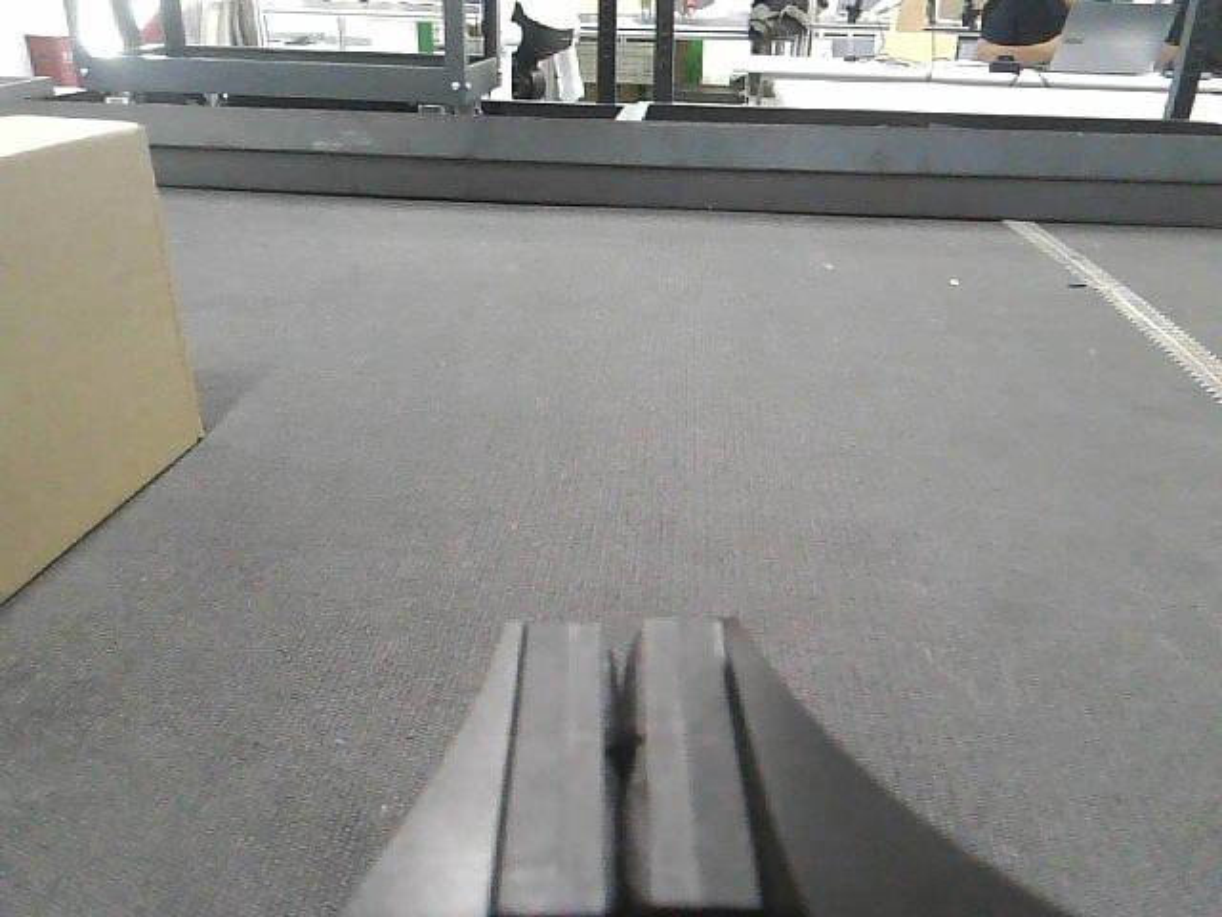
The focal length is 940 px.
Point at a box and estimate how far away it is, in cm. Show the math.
Pixel: (77, 325)
Endpoints: (102, 121), (102, 520)
Size in the image = 520 - 121 = 399 px
Real size ≈ 16.6 cm
Depth = focal length · real size / size in the image = 940 · 16.6 / 399 = 39.1 cm
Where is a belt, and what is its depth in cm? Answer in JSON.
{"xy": [764, 423], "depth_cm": 49.7}
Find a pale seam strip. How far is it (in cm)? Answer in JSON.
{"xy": [1127, 306], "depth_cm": 67.1}
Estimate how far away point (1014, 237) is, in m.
0.834
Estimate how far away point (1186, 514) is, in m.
0.417
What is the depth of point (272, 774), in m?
0.280
